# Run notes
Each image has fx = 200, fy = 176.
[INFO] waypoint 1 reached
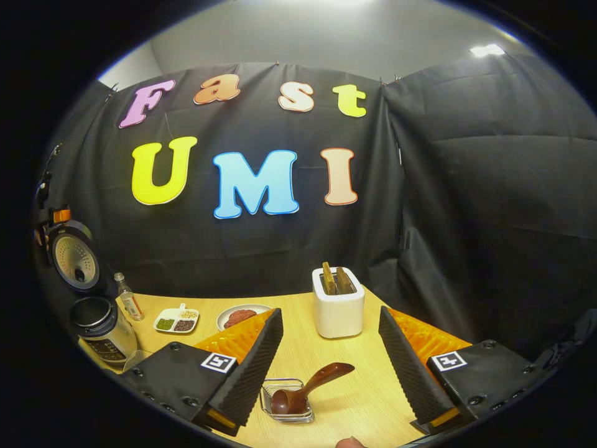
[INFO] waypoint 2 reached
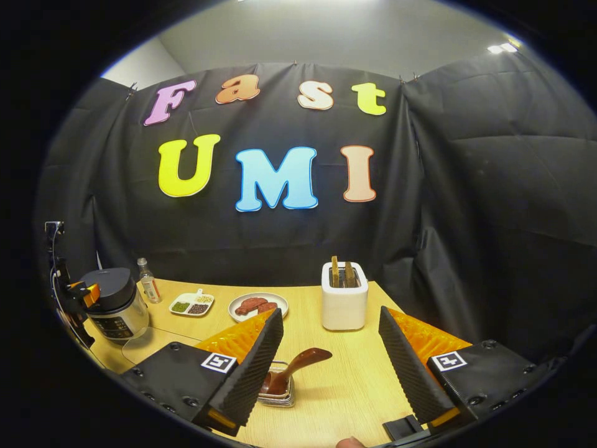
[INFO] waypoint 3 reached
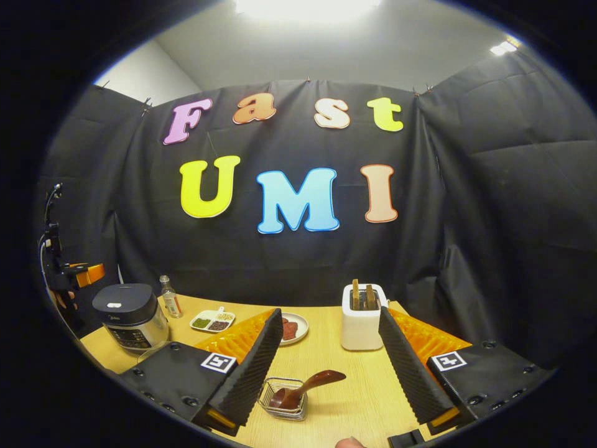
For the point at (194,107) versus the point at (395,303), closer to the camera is the point at (395,303).
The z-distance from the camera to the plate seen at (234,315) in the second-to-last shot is 22.0 in.
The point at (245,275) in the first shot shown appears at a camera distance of 33.0 in.
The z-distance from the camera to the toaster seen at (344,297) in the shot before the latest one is 17.5 in.
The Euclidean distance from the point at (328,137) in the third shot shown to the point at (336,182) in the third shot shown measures 10.9 in.
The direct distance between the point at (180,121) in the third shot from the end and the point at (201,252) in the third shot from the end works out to 27.7 in.
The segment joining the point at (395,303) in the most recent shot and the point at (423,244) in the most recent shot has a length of 15.0 in.
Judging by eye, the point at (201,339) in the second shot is 16.9 in from the camera.
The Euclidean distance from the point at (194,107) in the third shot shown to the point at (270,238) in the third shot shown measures 41.6 in.
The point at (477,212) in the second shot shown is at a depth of 20.5 in.
